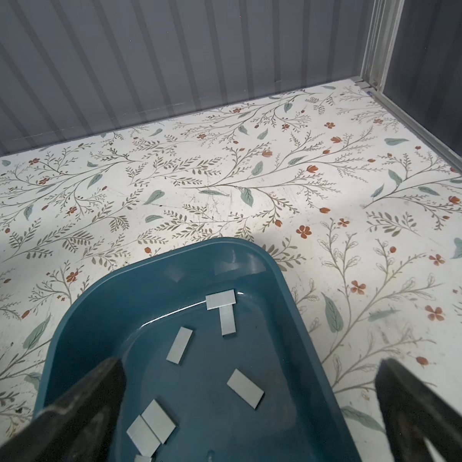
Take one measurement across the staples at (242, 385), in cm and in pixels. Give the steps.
Actual size ~ 2.6 cm
Edges: (231, 376), (259, 400)
Size in pixels = sqrt((259 - 231)**2 + (400 - 376)**2) = 37 px
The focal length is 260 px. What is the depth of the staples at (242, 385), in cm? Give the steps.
Depth = focal length * actual size / size in pixels = 260 * 2.6 / 37 = 18.3 cm
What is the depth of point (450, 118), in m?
0.403
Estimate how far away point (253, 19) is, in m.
0.453
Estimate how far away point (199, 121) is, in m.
0.476
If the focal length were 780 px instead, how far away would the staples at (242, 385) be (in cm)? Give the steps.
Depth = focal length * actual size / size in pixels = 780 * 2.6 / 37 = 54.8 cm
